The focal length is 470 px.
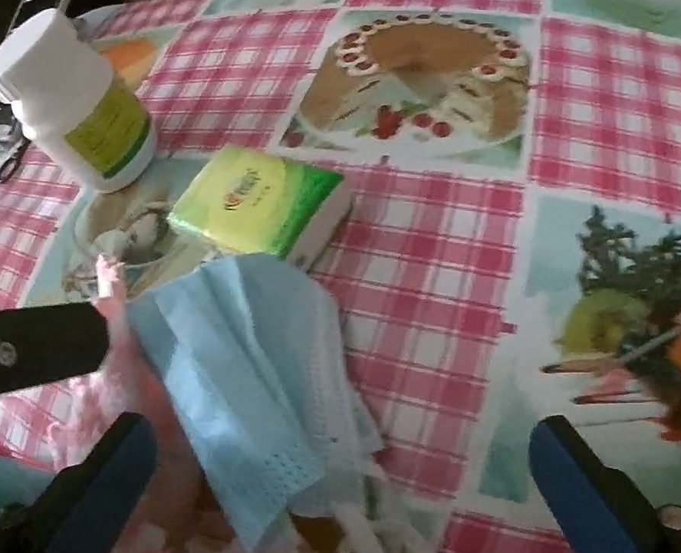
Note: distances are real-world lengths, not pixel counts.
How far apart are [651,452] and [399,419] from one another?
8.7cm

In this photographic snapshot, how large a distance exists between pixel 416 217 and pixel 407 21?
0.14 meters

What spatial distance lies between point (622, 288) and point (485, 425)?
71mm

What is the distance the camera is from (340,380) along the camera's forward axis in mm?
142

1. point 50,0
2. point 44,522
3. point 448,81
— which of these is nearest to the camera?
point 44,522

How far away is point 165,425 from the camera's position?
0.429ft

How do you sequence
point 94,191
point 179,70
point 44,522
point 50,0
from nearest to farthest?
1. point 44,522
2. point 94,191
3. point 179,70
4. point 50,0

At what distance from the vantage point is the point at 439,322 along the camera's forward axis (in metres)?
0.16

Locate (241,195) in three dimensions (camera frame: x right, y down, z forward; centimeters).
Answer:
(-3.9, -3.2, 18.3)

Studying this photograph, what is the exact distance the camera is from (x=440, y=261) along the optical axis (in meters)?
0.17

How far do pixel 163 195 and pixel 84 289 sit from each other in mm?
65

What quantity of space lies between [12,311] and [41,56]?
144 mm

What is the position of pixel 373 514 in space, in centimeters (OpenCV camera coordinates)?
(0.9, 6.8, 12.3)

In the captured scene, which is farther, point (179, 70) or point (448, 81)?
point (179, 70)

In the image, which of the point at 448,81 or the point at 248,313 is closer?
the point at 248,313

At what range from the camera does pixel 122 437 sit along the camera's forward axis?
0.299 feet

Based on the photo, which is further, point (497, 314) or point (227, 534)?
point (497, 314)

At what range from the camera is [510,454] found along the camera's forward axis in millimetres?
135

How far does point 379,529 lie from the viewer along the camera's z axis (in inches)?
4.83

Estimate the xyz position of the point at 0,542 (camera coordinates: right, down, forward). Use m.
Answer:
(-0.059, 0.046, 0.056)

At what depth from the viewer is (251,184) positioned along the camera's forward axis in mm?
185

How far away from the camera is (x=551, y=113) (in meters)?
0.19

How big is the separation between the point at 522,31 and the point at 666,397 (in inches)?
7.78
